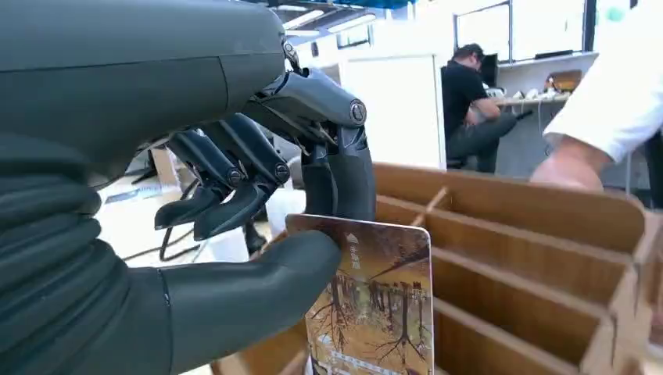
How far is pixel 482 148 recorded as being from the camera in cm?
172.2

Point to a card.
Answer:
(374, 301)

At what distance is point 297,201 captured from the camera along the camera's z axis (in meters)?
0.368

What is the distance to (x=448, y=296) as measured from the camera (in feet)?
0.530

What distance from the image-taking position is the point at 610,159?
1.558ft

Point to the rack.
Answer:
(532, 266)

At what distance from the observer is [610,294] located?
12.4cm
